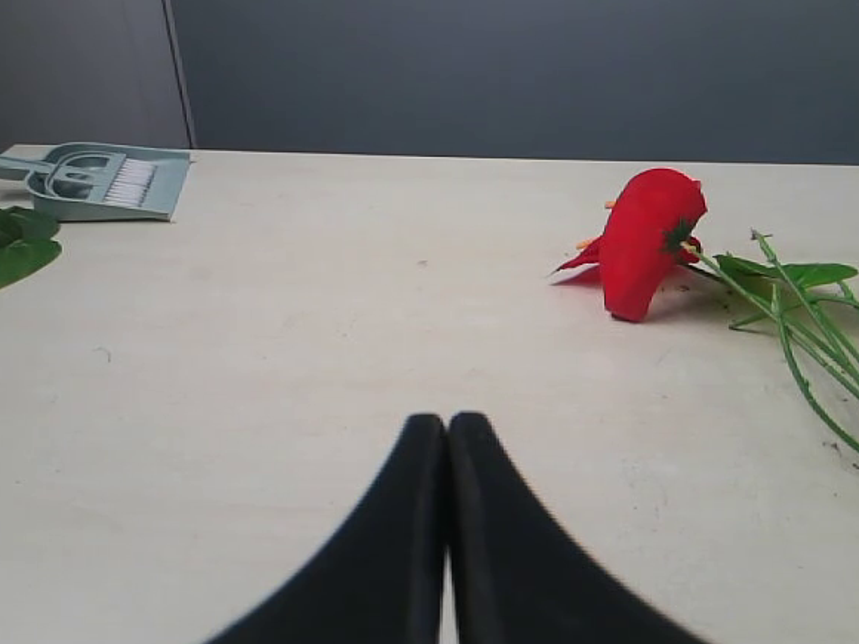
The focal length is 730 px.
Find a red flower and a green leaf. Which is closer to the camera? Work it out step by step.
Red flower: at (652, 239), depth ≈ 44.0 cm
Green leaf: at (6, 253), depth ≈ 51.8 cm
Depths: 44.0 < 51.8
Answer: red flower
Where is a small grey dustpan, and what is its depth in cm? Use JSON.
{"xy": [107, 184], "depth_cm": 60.3}
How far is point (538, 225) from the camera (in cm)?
57.7
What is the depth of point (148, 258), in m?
0.528
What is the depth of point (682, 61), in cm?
91.5
